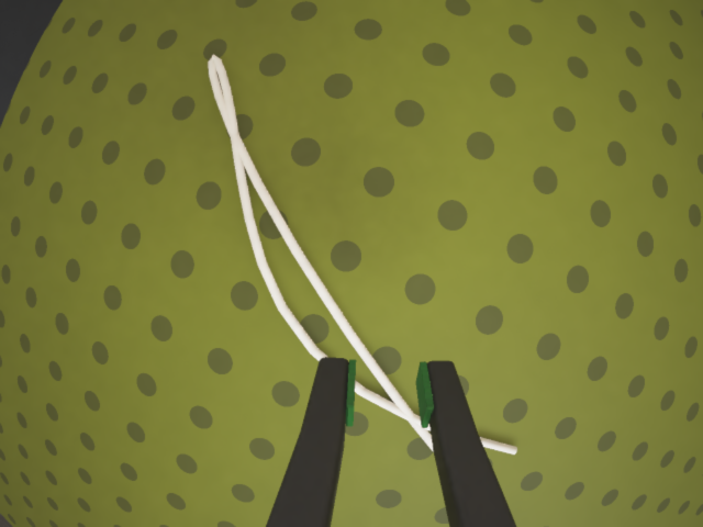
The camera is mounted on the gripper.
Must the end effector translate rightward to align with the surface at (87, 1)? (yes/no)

No

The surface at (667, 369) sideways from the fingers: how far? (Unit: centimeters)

15.7 centimeters right

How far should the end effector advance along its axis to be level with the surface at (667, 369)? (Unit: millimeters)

22 millimeters

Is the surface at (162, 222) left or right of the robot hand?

Left

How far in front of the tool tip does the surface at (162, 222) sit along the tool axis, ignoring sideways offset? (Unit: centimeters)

5.8 centimeters

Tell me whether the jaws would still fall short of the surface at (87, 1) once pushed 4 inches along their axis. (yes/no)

Yes

